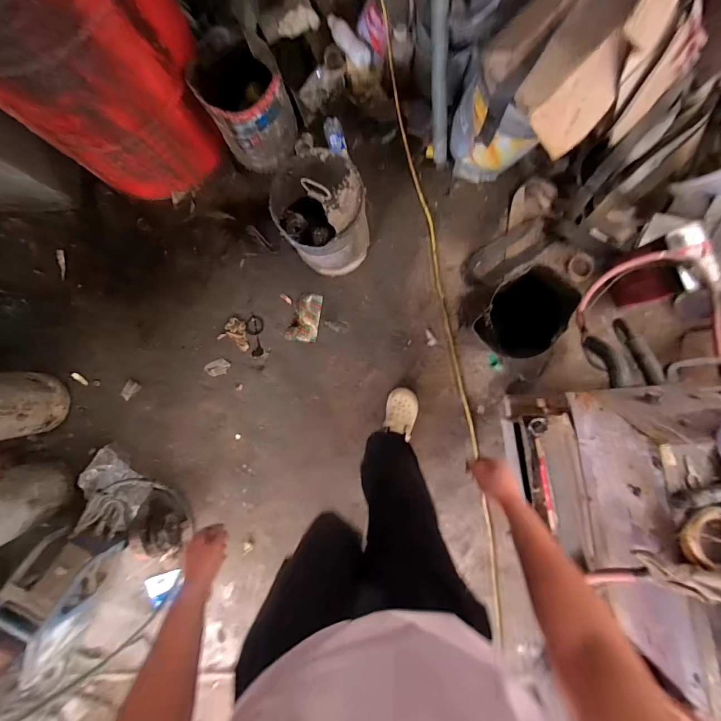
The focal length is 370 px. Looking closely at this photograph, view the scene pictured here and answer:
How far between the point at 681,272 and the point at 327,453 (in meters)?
1.172

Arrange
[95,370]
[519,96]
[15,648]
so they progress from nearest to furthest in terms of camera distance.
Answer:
[519,96] → [15,648] → [95,370]

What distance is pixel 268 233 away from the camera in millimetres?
1337

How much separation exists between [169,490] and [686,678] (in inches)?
53.32

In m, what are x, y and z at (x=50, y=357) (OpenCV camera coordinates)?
(-1.100, -0.011, 1.311)

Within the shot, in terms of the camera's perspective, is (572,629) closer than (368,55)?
Yes

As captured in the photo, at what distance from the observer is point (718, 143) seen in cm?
99.0

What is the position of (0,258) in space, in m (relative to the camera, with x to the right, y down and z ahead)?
(-1.279, -0.361, 1.313)

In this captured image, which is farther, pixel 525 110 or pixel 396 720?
pixel 525 110

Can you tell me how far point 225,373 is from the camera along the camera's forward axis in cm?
131.6

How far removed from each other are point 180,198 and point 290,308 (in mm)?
550

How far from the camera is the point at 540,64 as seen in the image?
0.827 metres

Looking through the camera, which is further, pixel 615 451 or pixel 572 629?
pixel 615 451

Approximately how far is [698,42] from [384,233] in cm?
87.4

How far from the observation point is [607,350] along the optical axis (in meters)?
0.808

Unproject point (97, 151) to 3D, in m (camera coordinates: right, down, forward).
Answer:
(-0.734, -0.585, 1.033)

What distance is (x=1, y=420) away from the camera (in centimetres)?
107.5

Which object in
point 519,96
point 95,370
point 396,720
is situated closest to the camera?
point 396,720

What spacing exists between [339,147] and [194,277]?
0.676 meters

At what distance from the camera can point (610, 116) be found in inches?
38.40

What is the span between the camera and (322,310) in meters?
1.310

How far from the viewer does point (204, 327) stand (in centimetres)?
131.1

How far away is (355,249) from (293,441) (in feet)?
2.276
